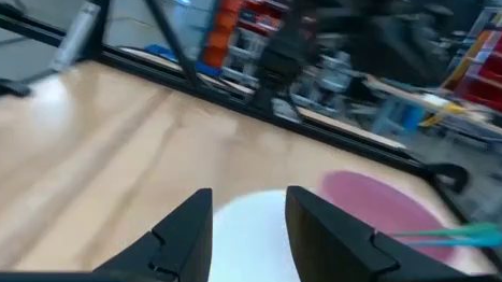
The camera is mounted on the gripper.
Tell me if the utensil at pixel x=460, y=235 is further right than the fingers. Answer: Yes
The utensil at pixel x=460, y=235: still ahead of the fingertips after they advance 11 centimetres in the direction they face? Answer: Yes
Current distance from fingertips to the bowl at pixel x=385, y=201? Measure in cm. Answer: 38.6
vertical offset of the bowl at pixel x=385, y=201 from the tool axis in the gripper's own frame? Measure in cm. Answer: 16.8 down
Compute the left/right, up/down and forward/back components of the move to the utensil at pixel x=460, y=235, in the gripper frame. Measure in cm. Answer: 24.0 to the right, 15.7 down, 19.8 forward
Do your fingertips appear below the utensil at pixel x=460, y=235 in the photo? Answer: No
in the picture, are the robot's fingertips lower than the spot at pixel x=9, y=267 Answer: No
